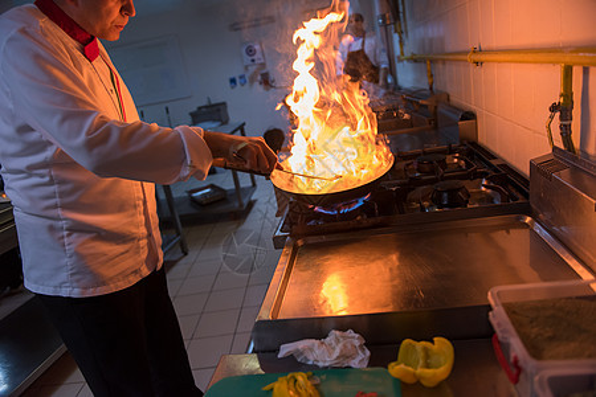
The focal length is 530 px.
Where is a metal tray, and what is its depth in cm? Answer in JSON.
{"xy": [407, 281], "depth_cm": 118.0}
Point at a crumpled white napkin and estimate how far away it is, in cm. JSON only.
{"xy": [330, 350], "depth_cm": 100.5}
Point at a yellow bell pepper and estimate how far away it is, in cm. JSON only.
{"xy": [423, 361], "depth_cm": 92.9}
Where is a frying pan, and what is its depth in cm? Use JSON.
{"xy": [315, 196], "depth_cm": 137.3}
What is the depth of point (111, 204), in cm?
135.6
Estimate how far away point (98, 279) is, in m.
1.350
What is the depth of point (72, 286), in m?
1.338
